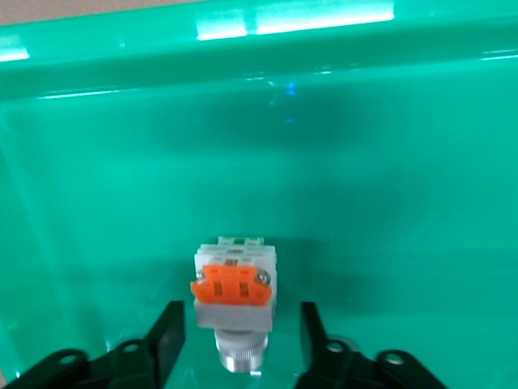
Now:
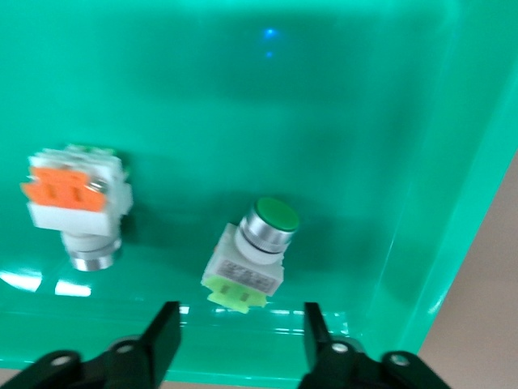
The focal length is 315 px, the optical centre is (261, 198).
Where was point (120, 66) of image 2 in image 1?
[277, 156]
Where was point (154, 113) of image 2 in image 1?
[307, 197]
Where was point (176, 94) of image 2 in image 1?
[332, 177]
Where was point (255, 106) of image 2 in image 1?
[413, 180]
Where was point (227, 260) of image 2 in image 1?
hidden
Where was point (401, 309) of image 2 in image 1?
out of view
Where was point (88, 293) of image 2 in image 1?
out of view
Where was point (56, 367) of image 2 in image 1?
on the gripper
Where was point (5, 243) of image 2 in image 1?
hidden
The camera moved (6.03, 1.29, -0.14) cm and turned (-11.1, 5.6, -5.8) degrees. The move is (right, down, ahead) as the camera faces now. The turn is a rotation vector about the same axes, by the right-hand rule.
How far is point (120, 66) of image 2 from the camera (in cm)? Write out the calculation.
In image 1: (277, 156)
Lens distortion: small
With the camera's turn undone = (277, 156) rotated by (11.1, -5.6, 5.8) degrees = (254, 92)
Shift in x = 254 − 120 = 134 px
Pixels from centre = 254 − 261 = -7 px
Depth = (focal length × move right − pixels from centre × move ahead) / shift = (315 × 6.03 − (-7) × (-0.14)) / 134 = (1899.45 − 0.98) / 134 = 1898.47 / 134 = 14.2 cm
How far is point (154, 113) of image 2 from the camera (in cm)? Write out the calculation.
In image 1: (307, 197)
Lens distortion: small
With the camera's turn undone = (307, 197) rotated by (11.1, -5.6, 5.8) degrees = (279, 139)
Shift in x = 279 − 154 = 125 px
Pixels from centre = 279 − 261 = 18 px
Depth = (focal length × move right − pixels from centre × move ahead) / shift = (315 × 6.03 − 18 × (-0.14)) / 125 = (1899.45 − (-2.52)) / 125 = 1901.97 / 125 = 15.2 cm
